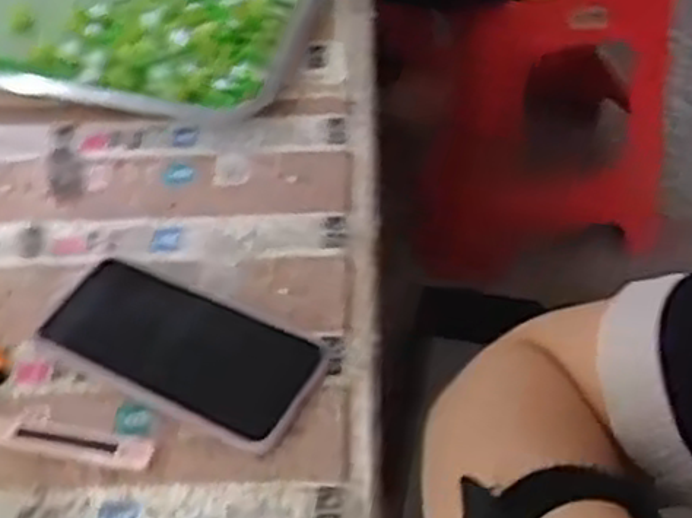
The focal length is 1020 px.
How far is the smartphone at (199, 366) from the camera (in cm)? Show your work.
Opposite edges: (60, 301), (303, 404)
True size across the line of sight ~ 14.6 cm
Size in the image = sqrt((303 - 60)**2 + (404 - 301)**2) = 264 px
Depth = focal length * true size / size in the image = 1020 * 14.6 / 264 = 56.4 cm
